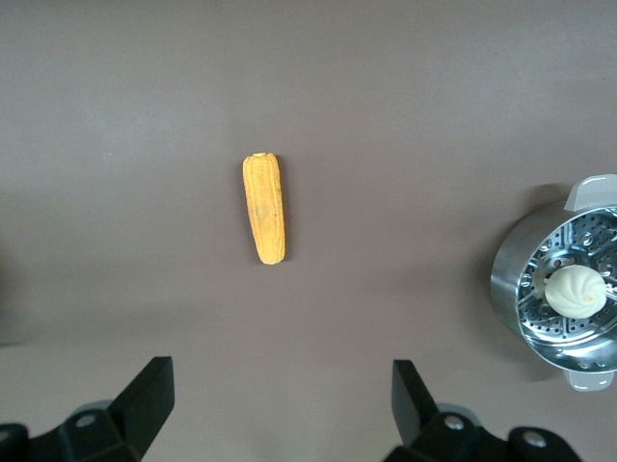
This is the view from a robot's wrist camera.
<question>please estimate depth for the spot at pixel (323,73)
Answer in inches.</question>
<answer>20.3 in</answer>
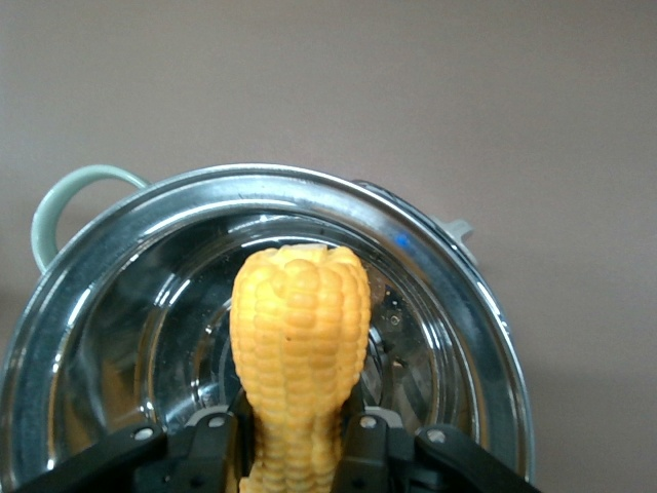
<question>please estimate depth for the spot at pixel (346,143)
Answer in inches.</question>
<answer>12.3 in</answer>
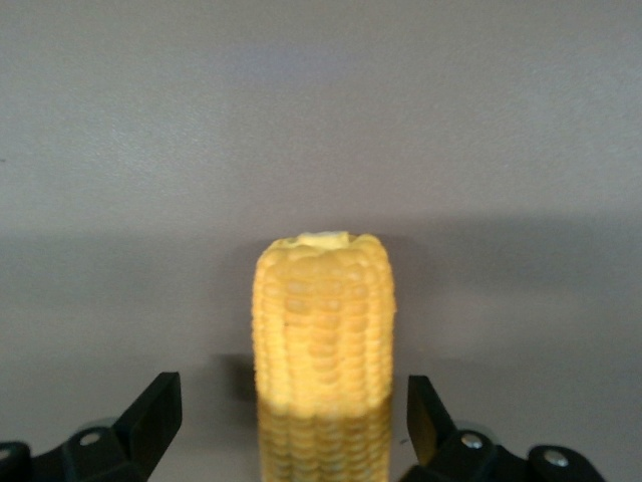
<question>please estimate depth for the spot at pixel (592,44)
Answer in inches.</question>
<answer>5.6 in</answer>
